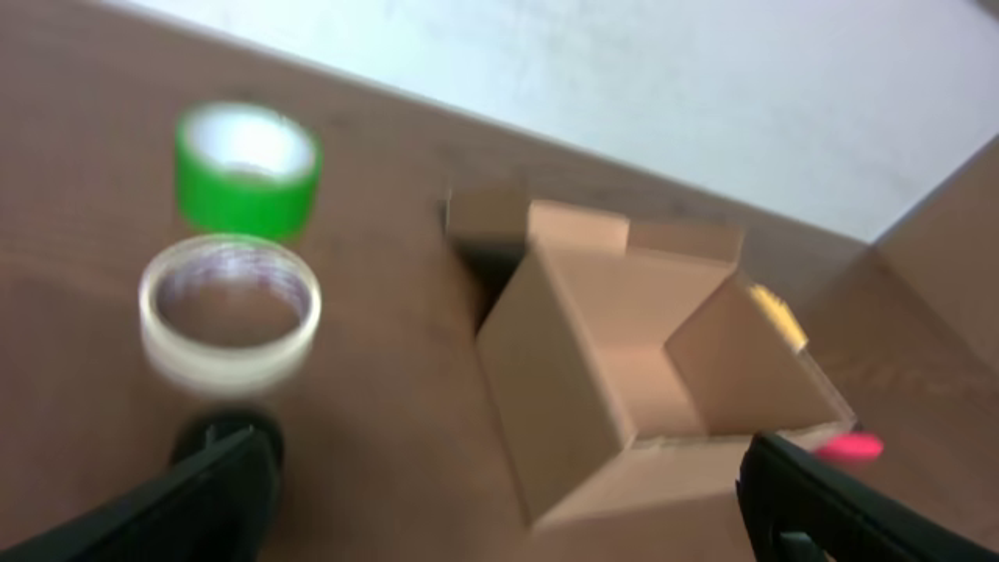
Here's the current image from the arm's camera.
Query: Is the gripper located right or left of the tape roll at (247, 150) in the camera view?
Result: Right
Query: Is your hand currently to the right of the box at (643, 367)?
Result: No
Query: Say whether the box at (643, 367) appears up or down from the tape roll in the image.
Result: Down
